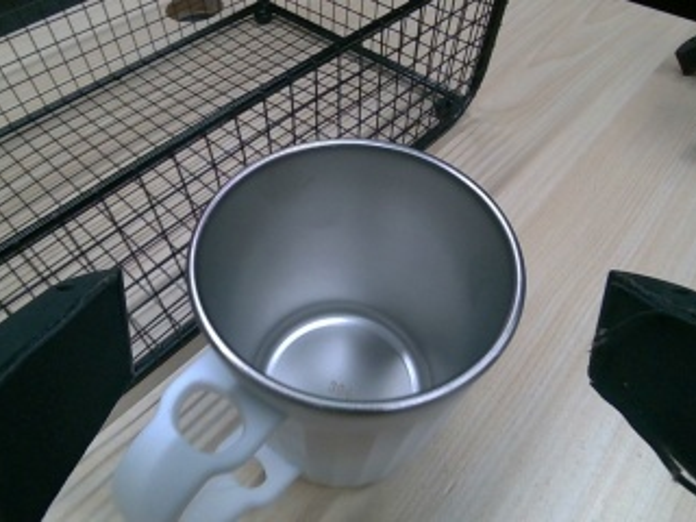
Tell me how far into the scene point (179, 66) sits, measured from the camera. Report lengths in inches.
Answer: ~13.6 inches.
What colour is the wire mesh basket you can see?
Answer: The wire mesh basket is black.
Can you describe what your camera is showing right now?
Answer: I'm looking down into an empty mug with a metal interior and a pale handle, standing on a light wooden surface. A black wire mesh basket is behind it, and my two dark gripper fingers show at the left and right edges.
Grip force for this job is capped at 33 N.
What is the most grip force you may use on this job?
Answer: I may use up to 33 N of grip force.
The upright steel mug located at (351, 316) is how far from point (564, 29) (inches)?
Answer: ~13.3 inches.
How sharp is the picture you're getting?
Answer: Slightly soft and grainy.
Of the upright steel mug located at (351, 316) and point (40, 127), which one is farther from the camera?
Answer: Point (40, 127).
